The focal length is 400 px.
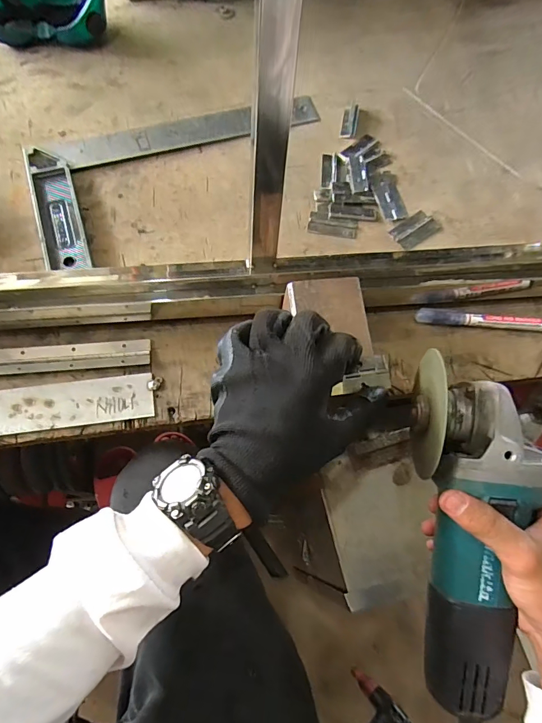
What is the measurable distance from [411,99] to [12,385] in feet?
1.94

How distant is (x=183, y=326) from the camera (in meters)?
0.42

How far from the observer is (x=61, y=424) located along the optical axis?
35.9 centimetres

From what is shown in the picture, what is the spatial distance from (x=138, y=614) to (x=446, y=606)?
0.24 metres

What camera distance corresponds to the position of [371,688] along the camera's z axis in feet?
1.30

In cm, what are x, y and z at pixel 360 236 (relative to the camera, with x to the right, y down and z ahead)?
(9.4, -13.1, 48.2)

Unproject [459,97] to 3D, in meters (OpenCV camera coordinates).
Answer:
(0.232, -0.325, 0.598)

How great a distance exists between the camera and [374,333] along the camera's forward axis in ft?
1.42

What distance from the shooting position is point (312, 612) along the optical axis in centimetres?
93.0

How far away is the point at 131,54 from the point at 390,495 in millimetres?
658

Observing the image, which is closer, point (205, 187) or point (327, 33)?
point (205, 187)

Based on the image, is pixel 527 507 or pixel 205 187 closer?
pixel 527 507

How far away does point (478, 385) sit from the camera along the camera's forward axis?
31.3cm

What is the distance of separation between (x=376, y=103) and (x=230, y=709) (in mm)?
677

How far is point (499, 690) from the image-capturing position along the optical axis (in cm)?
29.8

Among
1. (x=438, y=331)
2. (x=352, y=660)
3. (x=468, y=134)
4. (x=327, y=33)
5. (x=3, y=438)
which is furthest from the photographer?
(x=352, y=660)

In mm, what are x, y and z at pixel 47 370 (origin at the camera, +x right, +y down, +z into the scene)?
(-220, 11, 377)

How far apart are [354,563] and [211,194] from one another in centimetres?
45.0

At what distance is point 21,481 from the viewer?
18.16 inches

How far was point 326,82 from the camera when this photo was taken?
580mm

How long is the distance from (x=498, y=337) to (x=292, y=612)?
84.2cm

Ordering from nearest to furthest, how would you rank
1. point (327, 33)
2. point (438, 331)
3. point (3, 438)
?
point (3, 438) < point (438, 331) < point (327, 33)

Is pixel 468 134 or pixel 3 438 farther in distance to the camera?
pixel 468 134
